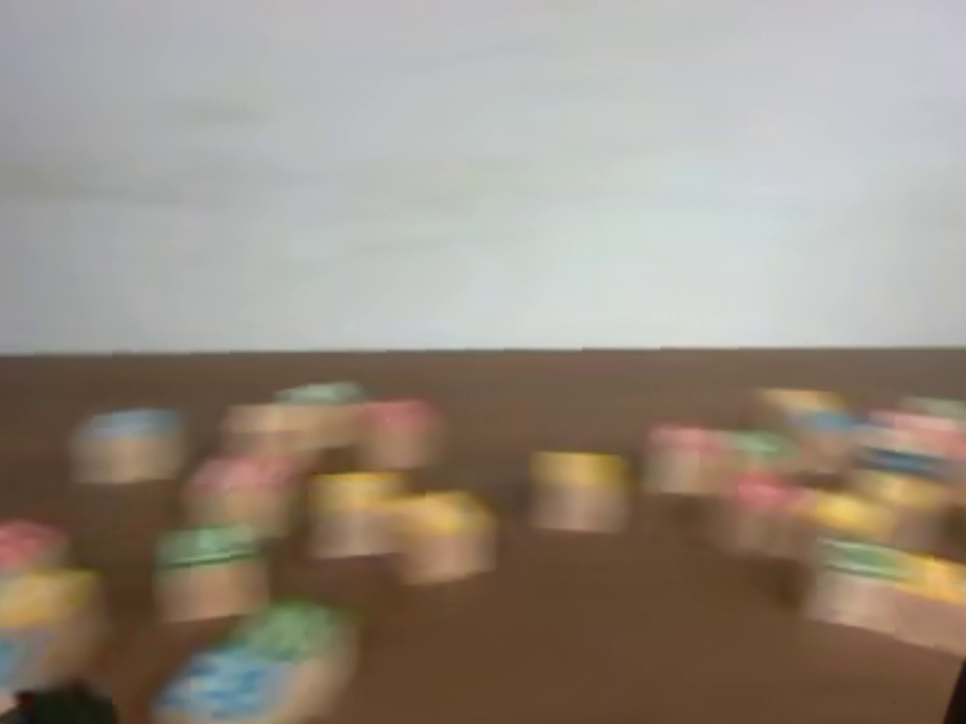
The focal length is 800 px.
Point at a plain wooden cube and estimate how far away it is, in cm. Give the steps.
Position in the image: (130, 439)
Edges: (128, 412), (128, 480)
Apparent size = 480 − 412 = 68 px
Real size ≈ 3.8 cm
Depth = focal length × real size ÷ apparent size = 800 × 3.8 ÷ 68 = 44.7 cm
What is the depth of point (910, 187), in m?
0.656
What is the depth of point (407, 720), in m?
0.311
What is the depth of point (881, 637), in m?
0.375
